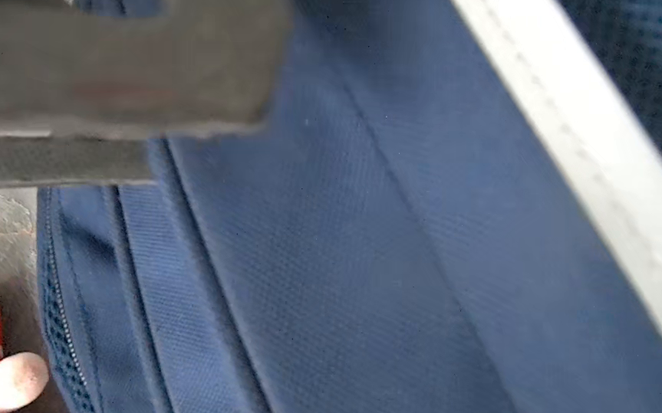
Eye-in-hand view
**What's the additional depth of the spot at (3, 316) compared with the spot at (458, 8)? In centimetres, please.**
22.2 centimetres

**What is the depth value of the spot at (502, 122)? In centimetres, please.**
6.8 centimetres

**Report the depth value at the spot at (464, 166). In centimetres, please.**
7.0 centimetres

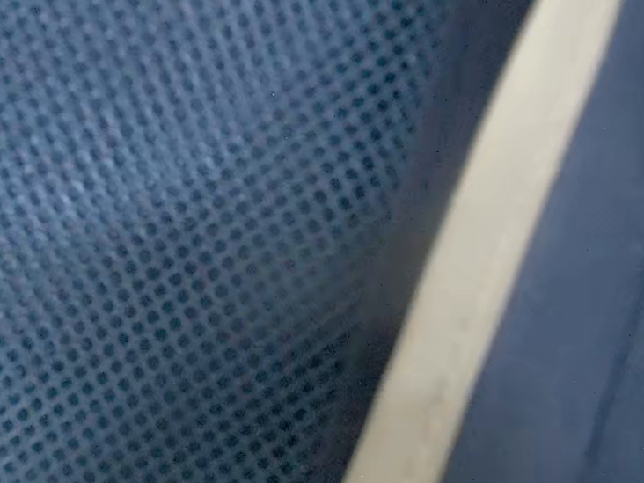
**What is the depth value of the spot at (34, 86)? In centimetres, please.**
6.0 centimetres

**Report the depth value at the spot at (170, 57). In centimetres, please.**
6.1 centimetres

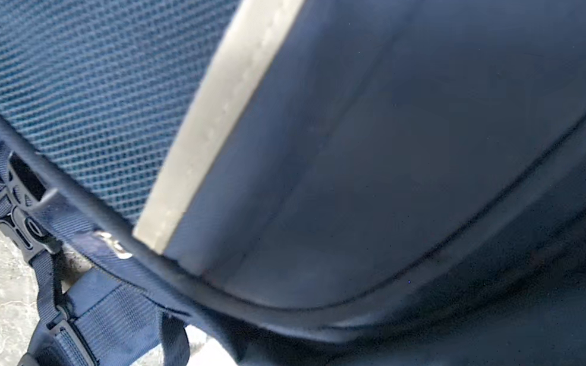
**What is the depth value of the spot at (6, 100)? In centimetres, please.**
10.6 centimetres

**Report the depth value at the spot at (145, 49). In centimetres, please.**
8.9 centimetres

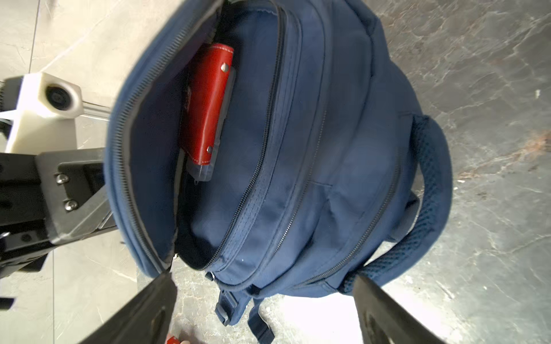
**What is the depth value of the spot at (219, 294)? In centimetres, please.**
36.4 centimetres

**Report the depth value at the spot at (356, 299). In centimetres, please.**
9.4 centimetres

